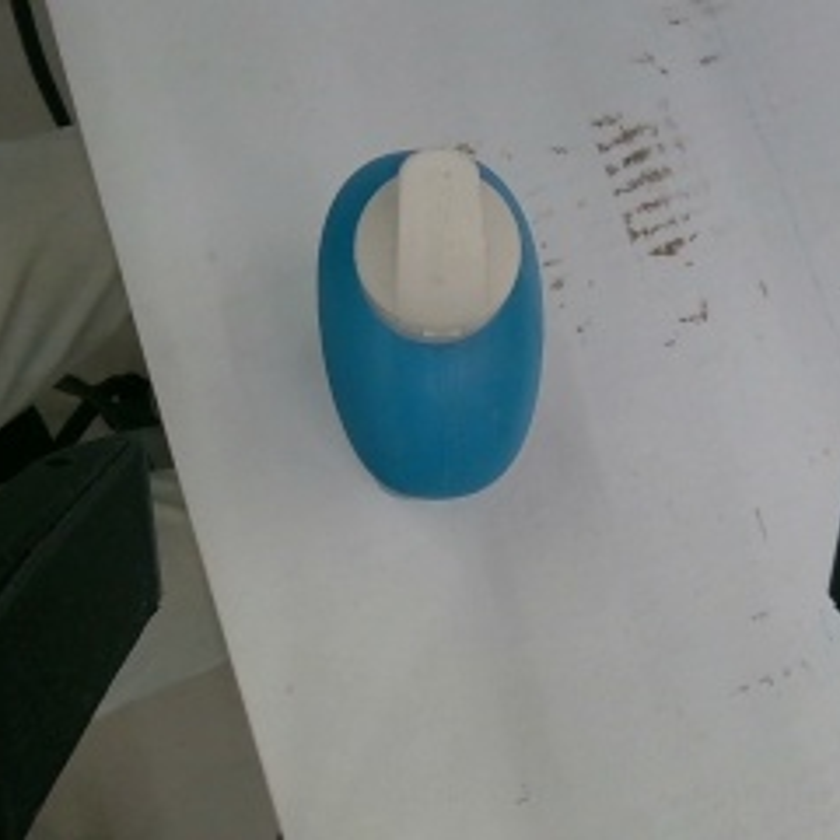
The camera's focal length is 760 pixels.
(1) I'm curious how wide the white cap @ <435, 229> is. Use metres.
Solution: 0.032 m
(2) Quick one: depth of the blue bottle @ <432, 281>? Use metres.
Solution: 0.143 m
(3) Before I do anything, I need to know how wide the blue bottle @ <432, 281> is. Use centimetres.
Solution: 5.0 cm
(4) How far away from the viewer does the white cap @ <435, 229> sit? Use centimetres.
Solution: 14.1 cm
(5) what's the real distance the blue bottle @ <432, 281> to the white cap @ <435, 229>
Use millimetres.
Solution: 10 mm
